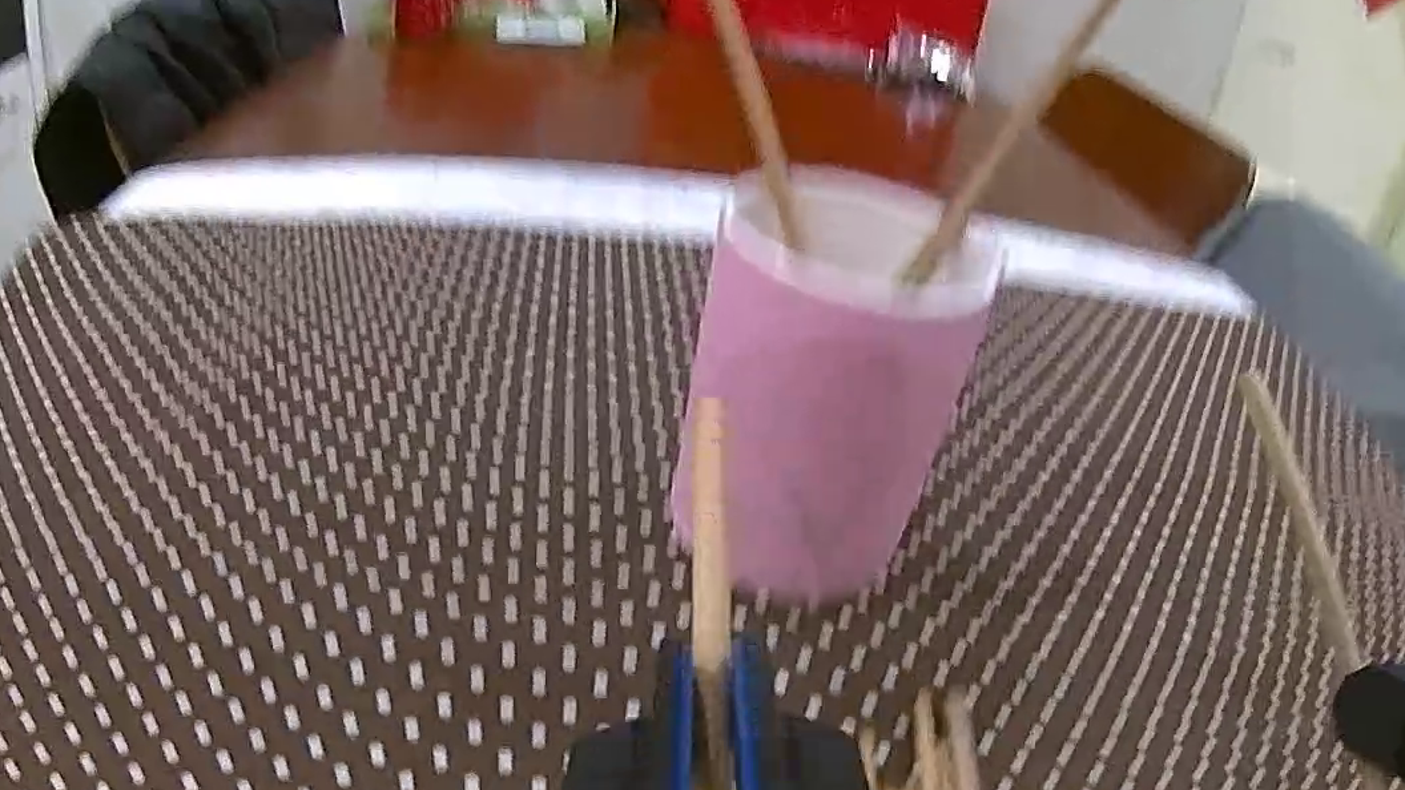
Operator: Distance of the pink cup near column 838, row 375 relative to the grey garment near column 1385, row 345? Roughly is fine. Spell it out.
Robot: twenty-four inches
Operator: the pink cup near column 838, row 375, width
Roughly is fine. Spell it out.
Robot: three inches
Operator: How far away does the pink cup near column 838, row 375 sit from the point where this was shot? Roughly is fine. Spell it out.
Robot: eight inches
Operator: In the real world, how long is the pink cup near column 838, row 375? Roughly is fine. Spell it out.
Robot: five inches
